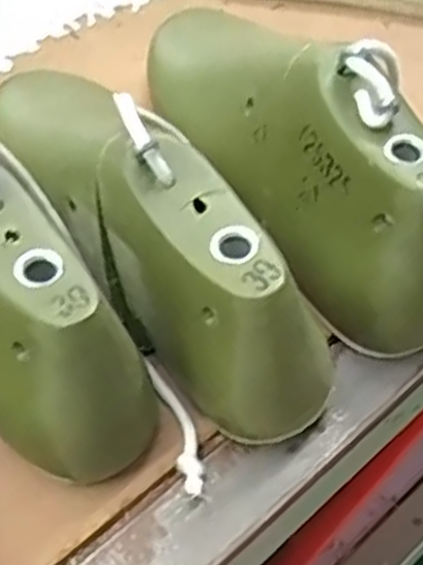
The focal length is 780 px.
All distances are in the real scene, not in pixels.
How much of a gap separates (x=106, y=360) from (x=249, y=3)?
0.343 m

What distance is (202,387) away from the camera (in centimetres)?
30.6

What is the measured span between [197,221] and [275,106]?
91 mm

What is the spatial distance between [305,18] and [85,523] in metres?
0.362

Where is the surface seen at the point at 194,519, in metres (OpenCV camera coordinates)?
(-0.007, 0.092, 0.296)

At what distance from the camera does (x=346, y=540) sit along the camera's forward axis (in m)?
0.677

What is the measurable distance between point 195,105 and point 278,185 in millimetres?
80

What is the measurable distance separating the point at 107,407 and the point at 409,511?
1.649ft

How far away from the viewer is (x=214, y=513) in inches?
11.70

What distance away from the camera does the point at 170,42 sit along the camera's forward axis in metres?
0.474

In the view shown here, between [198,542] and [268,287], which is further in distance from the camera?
[198,542]

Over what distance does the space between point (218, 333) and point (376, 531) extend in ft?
1.588

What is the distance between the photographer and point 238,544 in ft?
0.943

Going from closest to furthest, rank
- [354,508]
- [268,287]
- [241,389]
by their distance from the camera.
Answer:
1. [268,287]
2. [241,389]
3. [354,508]

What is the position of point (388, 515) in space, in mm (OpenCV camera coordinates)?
(164, 216, 698)

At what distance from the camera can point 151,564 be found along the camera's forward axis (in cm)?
28.5

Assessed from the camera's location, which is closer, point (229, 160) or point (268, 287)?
point (268, 287)

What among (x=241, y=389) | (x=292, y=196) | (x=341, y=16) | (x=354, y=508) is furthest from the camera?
(x=354, y=508)

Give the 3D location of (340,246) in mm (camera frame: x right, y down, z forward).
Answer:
(54, -15, 326)

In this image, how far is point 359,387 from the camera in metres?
0.331

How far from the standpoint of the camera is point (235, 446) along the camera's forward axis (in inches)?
12.43

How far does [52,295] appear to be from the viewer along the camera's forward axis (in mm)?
263
